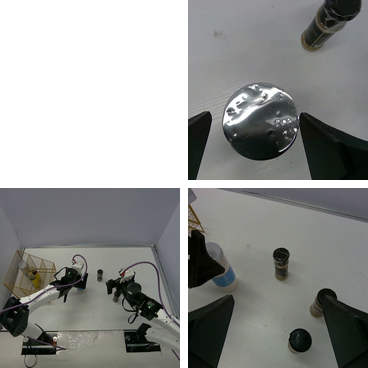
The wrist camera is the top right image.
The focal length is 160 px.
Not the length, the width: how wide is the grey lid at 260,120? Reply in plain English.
The span of the grey lid at 260,120 from edge to edge is 5 centimeters.
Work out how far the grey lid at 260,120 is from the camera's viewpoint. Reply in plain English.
The grey lid at 260,120 has a depth from the camera of 11 centimeters.
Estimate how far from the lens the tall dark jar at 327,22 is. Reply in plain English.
In camera coordinates, the tall dark jar at 327,22 has a depth of 19 centimeters.
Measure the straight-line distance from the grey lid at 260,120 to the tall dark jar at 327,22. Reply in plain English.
As the crow flies, the grey lid at 260,120 to the tall dark jar at 327,22 is 15 centimeters.
